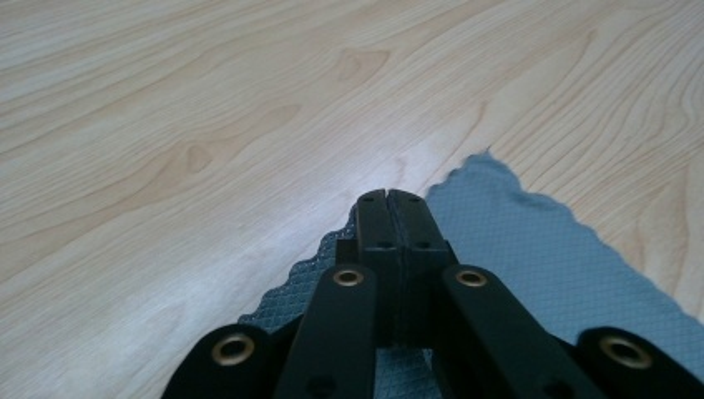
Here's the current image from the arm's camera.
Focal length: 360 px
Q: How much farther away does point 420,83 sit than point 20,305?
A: About 7.0cm.
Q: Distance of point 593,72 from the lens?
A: About 22.3cm.
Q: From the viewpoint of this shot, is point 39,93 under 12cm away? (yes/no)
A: No.
